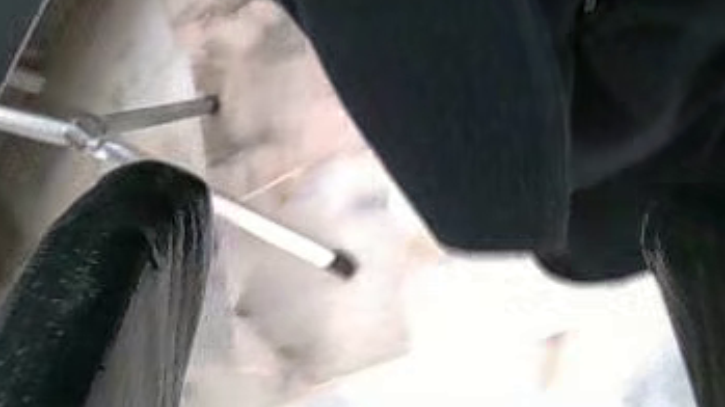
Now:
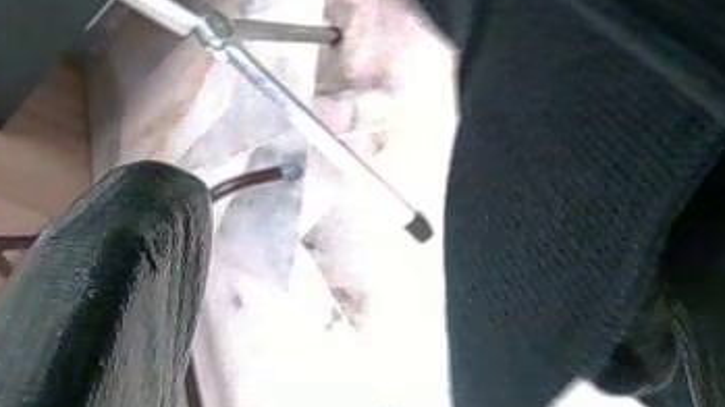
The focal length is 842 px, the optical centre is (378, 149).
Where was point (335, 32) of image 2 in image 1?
[211, 100]
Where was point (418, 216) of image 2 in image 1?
[338, 255]
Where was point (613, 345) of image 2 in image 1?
moved
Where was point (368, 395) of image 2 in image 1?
out of view
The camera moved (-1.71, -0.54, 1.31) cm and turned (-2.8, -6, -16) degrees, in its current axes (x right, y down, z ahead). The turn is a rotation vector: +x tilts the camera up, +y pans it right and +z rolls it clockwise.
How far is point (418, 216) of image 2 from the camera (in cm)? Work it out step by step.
Same point in image 1: (338, 255)
Lens distortion: small
Without the rotation = (338, 255) rotated by (2.8, 6, 16) degrees = (403, 211)
Shift in x = 403 - 418 = -15 px
Pixels from centre = 403 - 378 = 25 px
Depth = (focal length × move right - pixels from centre × move ahead) / shift = (842 × (-1.71) - 25 × 1.31) / (-15) = (-1439.82 - 32.75) / (-15) = -1472.57 / (-15) = 98.2 cm
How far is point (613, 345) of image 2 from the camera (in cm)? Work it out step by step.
Same point in image 1: it moved, so can't triangulate
Estimated depth ≈ 9.0 cm
